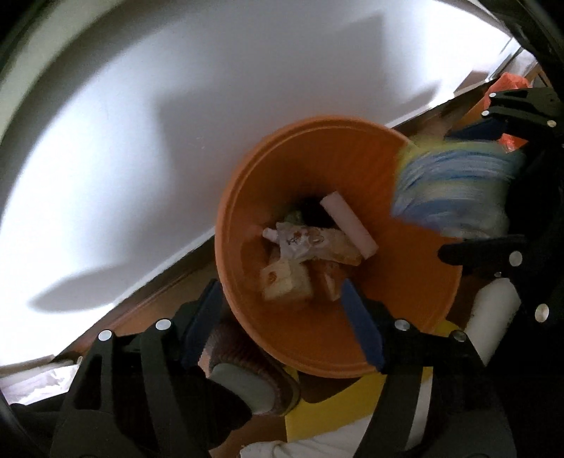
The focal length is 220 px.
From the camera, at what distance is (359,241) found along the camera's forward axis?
0.312 metres

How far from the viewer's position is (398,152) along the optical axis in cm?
18.7

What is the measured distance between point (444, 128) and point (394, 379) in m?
0.659

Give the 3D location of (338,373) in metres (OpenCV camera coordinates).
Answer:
(0.045, 0.117, 0.143)

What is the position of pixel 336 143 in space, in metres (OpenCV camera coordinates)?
(0.054, -0.088, 0.205)

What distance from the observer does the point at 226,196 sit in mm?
167

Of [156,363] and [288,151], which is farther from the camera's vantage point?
[288,151]

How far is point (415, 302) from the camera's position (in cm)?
19.7

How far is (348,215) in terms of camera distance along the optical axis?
0.304m

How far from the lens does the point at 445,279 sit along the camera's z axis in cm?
17.1

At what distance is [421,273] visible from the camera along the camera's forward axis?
20.9cm

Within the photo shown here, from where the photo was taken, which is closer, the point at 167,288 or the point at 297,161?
the point at 297,161

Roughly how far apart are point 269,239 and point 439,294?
23.1 centimetres

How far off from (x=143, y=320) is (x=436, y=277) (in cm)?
50.5

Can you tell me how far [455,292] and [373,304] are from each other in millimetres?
141

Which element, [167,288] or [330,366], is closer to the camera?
[330,366]

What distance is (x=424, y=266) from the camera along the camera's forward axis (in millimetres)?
208
